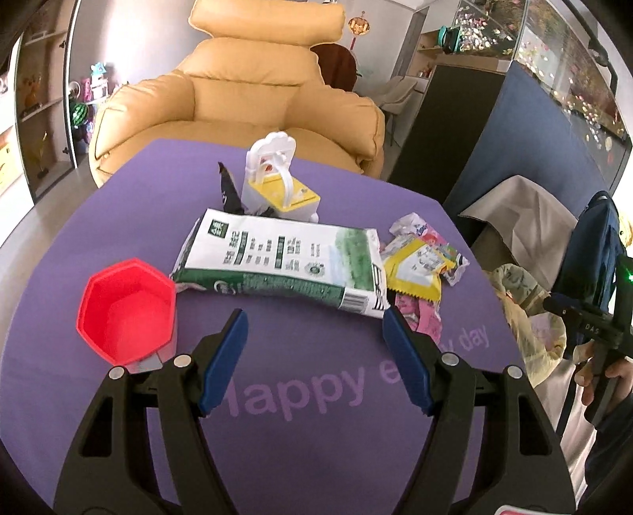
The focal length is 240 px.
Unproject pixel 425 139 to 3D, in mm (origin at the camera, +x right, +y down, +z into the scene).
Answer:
(390, -399, 723)

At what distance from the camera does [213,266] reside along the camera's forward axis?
15.0 centimetres

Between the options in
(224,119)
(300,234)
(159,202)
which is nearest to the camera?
(300,234)

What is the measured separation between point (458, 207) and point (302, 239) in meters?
0.573

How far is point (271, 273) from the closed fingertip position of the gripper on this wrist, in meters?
0.042

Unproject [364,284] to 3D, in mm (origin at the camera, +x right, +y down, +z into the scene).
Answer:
(34, 22, 163)

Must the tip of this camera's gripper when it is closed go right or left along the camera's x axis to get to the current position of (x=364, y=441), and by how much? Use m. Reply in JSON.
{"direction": "right", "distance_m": 0.033}

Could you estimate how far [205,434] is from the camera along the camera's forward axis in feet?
0.321

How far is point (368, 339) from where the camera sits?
17.6 centimetres

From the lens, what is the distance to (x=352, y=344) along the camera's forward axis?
0.169 metres

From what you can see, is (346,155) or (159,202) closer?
(159,202)

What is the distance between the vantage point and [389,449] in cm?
11.6

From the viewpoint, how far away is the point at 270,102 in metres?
0.708

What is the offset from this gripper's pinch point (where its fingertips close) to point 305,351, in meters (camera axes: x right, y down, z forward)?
(-0.006, 0.032, 0.026)

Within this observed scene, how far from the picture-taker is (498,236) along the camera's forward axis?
51.4 centimetres

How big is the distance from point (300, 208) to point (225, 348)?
0.538ft

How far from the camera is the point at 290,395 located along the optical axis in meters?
0.131

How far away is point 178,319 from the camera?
0.142 m

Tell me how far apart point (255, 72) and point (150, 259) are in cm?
85.6

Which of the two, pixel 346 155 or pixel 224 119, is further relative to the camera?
pixel 224 119

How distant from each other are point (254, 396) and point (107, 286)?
0.117 meters

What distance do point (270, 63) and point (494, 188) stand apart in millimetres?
863

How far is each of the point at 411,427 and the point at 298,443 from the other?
82 mm

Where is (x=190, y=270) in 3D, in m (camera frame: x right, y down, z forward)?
(-0.081, 0.011, 0.146)

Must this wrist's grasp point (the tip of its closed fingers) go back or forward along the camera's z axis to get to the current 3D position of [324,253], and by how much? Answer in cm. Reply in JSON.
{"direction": "forward", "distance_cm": 4.1}

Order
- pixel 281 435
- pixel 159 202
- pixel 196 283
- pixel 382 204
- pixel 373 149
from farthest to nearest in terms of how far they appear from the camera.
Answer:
1. pixel 373 149
2. pixel 382 204
3. pixel 159 202
4. pixel 196 283
5. pixel 281 435
